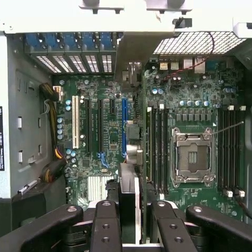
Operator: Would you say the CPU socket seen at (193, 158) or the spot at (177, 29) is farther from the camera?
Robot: Of the CPU socket seen at (193, 158) and the spot at (177, 29), the one sitting further away is the CPU socket seen at (193, 158).
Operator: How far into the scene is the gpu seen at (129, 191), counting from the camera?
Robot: Seen from the camera, the gpu seen at (129, 191) lies at a depth of 4.7 in.
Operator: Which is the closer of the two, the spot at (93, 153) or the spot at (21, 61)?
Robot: When the spot at (93, 153) and the spot at (21, 61) are compared by distance to the camera, the closer is the spot at (21, 61).
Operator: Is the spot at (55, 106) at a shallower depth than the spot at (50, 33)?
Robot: no
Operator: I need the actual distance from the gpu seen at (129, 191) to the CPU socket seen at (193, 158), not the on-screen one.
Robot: Between the gpu seen at (129, 191) and the CPU socket seen at (193, 158), the distance is 10.3 in.
